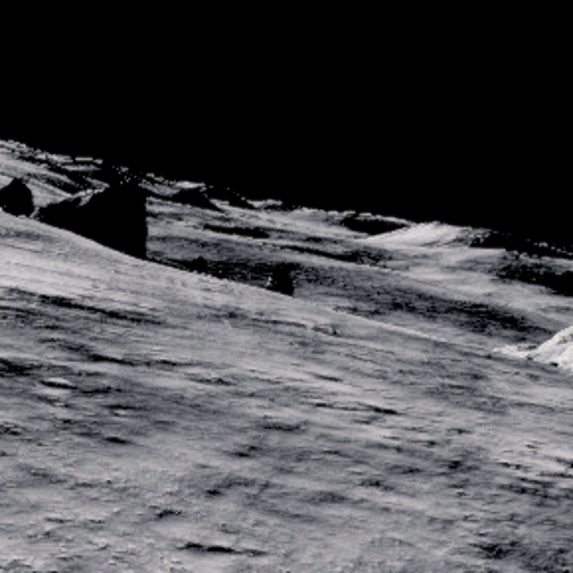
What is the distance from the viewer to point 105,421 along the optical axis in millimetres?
12925

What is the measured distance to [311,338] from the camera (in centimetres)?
2873

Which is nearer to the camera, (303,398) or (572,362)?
(303,398)

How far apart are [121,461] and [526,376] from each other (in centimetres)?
2518

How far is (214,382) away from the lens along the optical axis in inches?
715

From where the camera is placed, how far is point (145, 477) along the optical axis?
35.5 feet

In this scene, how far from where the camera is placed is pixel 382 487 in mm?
13509

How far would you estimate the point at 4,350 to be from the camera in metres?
16.0

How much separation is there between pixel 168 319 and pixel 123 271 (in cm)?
1093

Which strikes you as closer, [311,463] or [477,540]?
[477,540]

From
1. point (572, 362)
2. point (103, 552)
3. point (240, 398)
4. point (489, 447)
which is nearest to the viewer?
point (103, 552)

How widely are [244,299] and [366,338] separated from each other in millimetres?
7438

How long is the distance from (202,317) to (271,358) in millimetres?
5782

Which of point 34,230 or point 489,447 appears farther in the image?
point 34,230

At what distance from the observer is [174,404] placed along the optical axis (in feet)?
50.2

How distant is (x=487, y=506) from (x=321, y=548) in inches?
214

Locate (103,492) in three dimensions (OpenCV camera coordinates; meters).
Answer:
(-3.03, 3.44, 9.82)

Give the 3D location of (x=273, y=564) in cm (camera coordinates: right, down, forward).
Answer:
(-19, 421, 914)

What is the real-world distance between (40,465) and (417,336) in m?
28.6

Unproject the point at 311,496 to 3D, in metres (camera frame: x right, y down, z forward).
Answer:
(0.46, 4.10, 11.99)

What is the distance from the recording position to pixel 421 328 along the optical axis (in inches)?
3073

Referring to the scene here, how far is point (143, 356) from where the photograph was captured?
62.2 ft

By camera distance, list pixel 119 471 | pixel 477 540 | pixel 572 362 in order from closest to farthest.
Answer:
pixel 119 471 < pixel 477 540 < pixel 572 362
